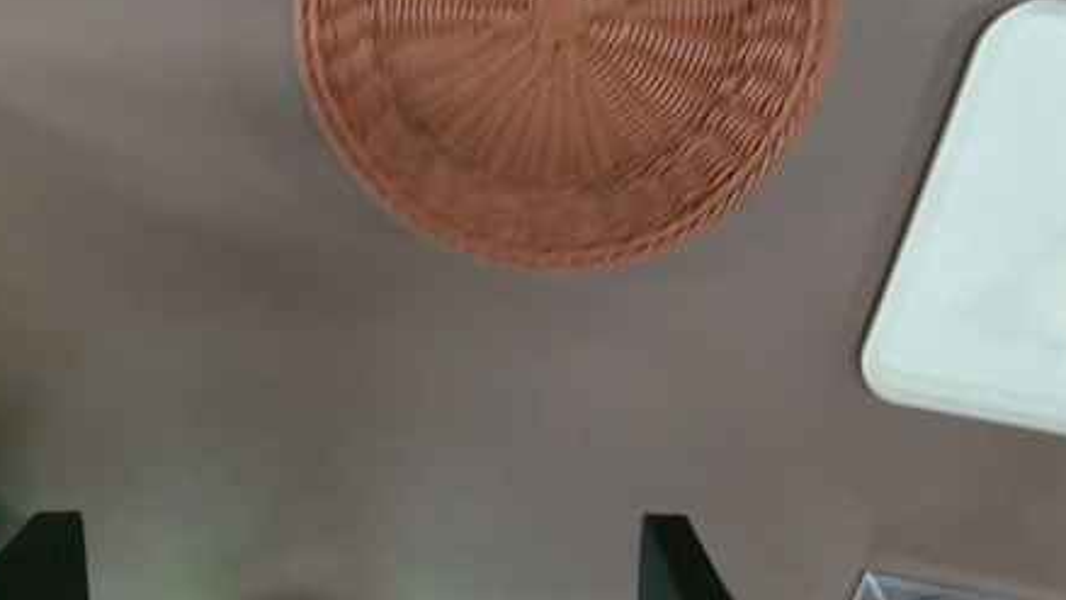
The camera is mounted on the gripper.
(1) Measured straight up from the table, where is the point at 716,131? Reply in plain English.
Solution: Its height is 2.9 cm.
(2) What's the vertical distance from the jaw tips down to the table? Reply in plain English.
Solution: The drop is 44.1 cm.
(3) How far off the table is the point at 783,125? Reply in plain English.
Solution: It's 5.8 cm up.
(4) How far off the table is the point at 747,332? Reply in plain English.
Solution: Its height is 0.0 cm.
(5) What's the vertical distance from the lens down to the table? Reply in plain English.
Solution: It's 57.6 cm up.
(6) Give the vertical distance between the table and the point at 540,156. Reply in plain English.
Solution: It's 1.5 cm up.
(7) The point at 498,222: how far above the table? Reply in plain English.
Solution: Its height is 4.0 cm.
